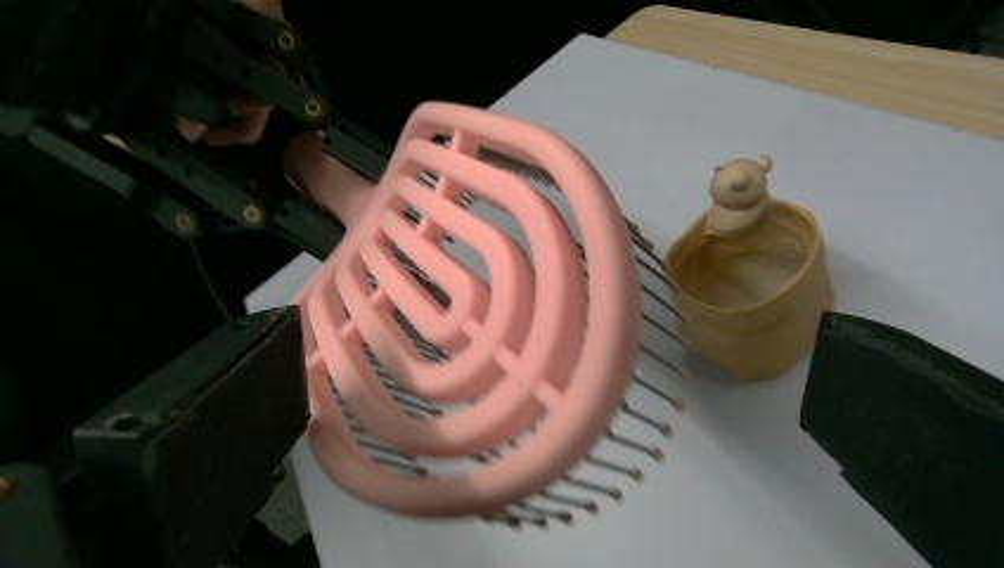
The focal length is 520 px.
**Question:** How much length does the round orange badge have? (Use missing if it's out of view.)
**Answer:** missing

